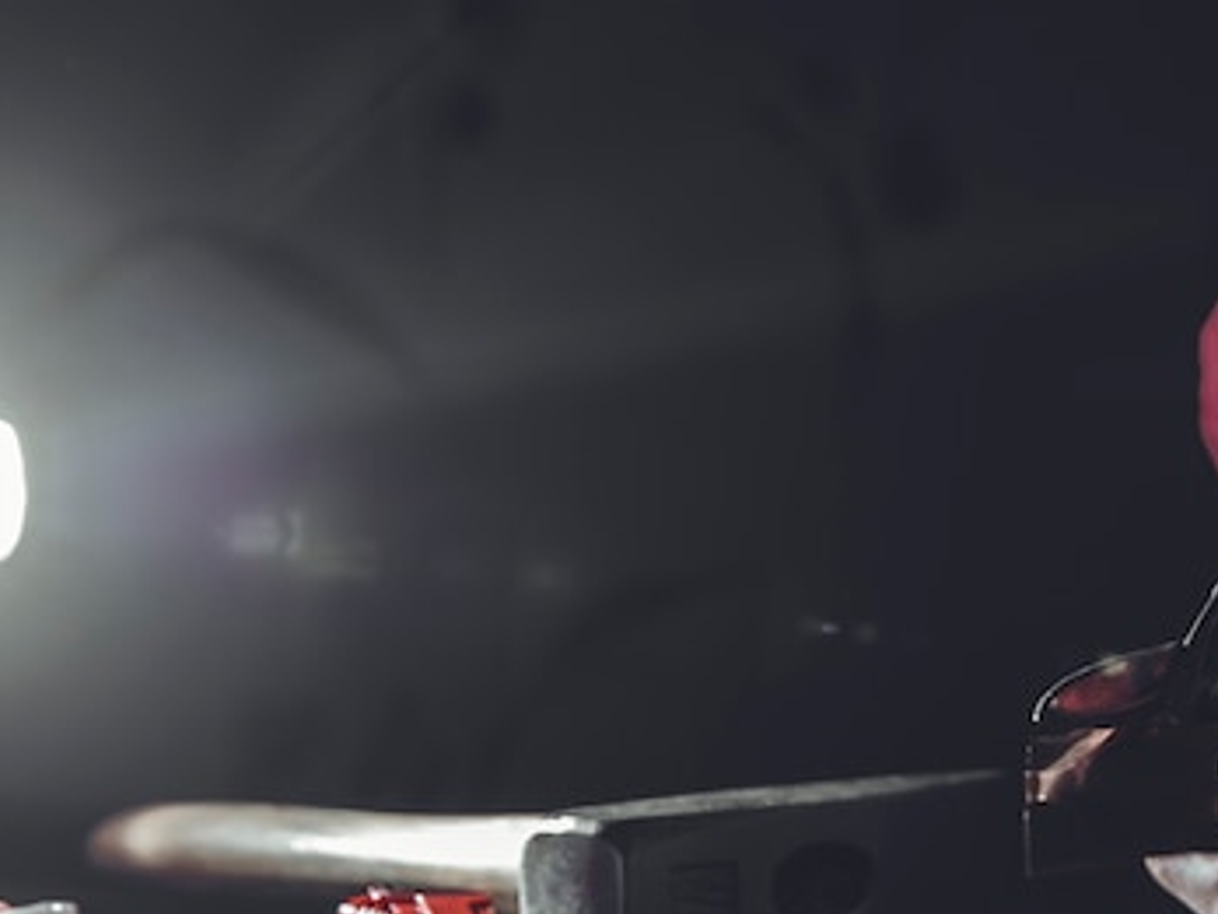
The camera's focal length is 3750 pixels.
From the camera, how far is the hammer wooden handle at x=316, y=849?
The distance between the camera and the hammer wooden handle at x=316, y=849 comes out to 1.37 metres.
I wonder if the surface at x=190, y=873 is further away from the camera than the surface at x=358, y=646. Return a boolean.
false
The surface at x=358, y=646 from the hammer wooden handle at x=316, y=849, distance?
The distance of the surface at x=358, y=646 from the hammer wooden handle at x=316, y=849 is about 0.50 metres.
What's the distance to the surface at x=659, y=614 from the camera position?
The z-distance from the camera to the surface at x=659, y=614 is 1.76 metres.
